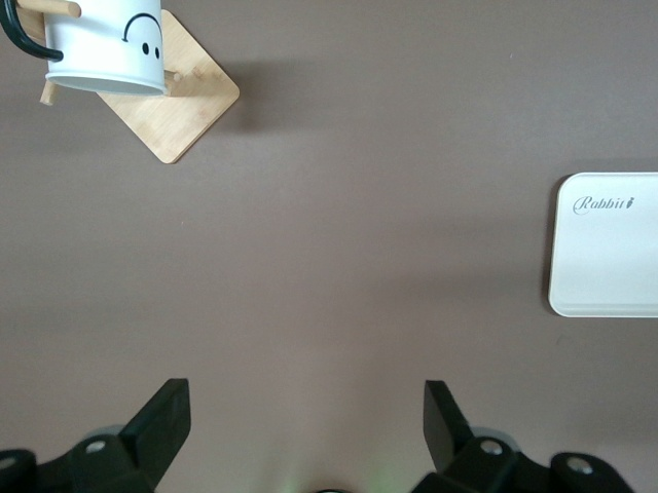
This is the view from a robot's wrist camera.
(1) camera to point x=591, y=446 longer than camera to point x=570, y=57?
[1] Yes [2] No
Solution: [1]
(2) Point x=165, y=427 is how far from the camera?
[1] 12.8 cm [2] 36.3 cm [3] 21.6 cm [4] 61.1 cm
Solution: [1]
(3) As seen in the photo, which lies farther from the camera: point x=532, y=82 or point x=328, y=443?
[1] point x=532, y=82 [2] point x=328, y=443
Solution: [2]
(4) Is point x=556, y=78 in excess of 100 cm from the lens?
[1] Yes [2] No
Solution: [2]
(5) What is the distance between the camera and point x=363, y=95?
[1] 27.8 cm [2] 58.2 cm
Solution: [2]
